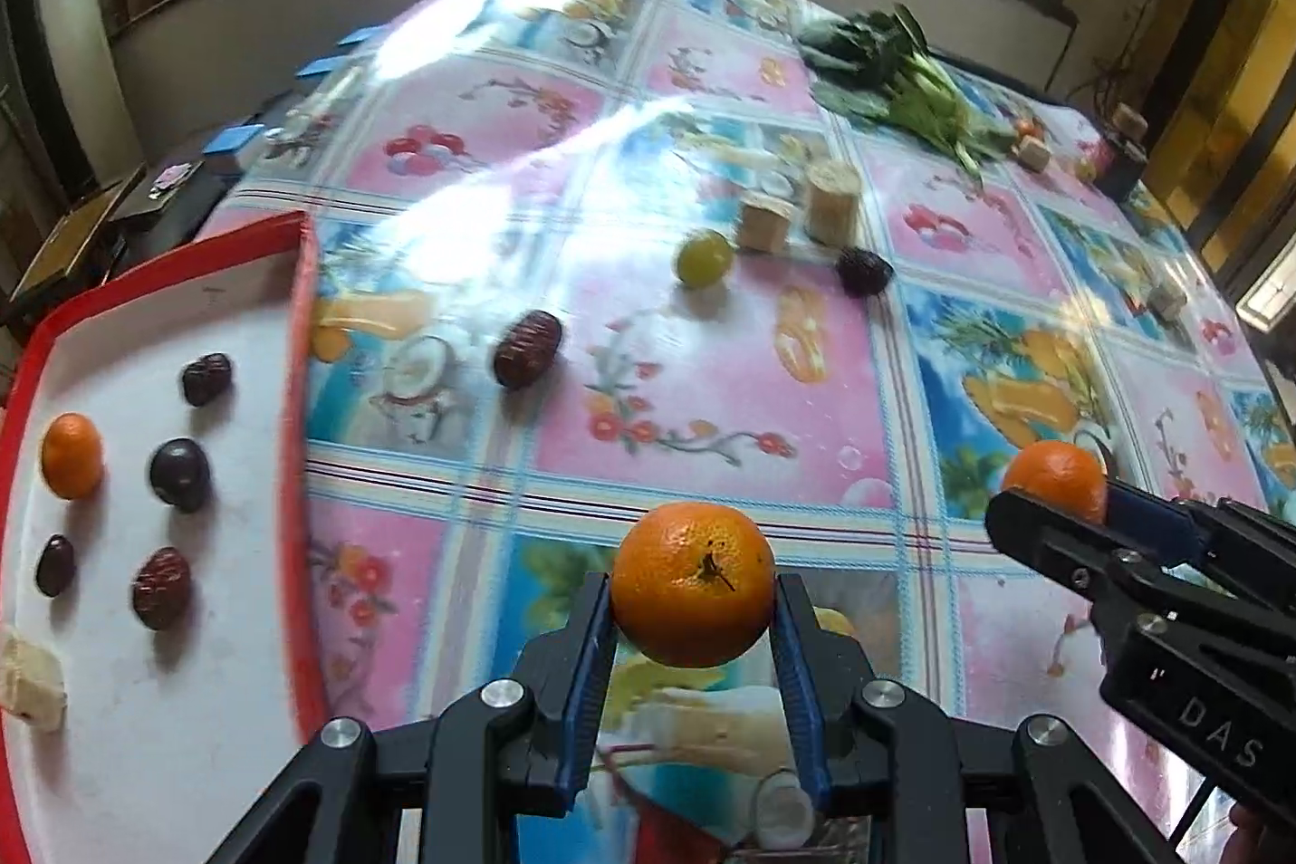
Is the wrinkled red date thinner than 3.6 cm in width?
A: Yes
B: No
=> A
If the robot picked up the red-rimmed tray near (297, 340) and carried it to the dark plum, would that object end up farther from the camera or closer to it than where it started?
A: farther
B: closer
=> A
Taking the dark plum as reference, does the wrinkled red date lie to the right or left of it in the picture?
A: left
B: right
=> A
